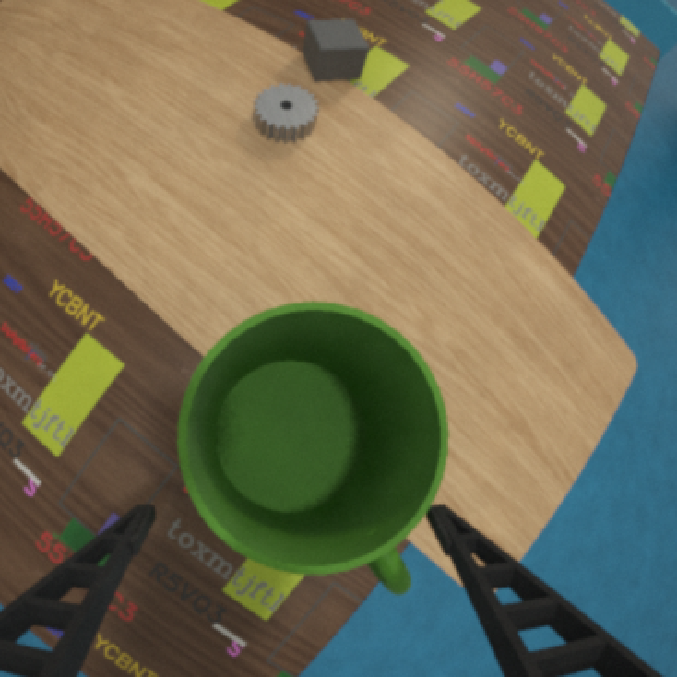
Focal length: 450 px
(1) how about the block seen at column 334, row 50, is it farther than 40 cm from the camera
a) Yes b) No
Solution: b
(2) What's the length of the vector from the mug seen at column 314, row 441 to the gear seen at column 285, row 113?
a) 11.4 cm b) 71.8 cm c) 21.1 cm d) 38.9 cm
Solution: c
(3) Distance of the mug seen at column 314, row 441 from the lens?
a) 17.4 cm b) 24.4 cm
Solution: b
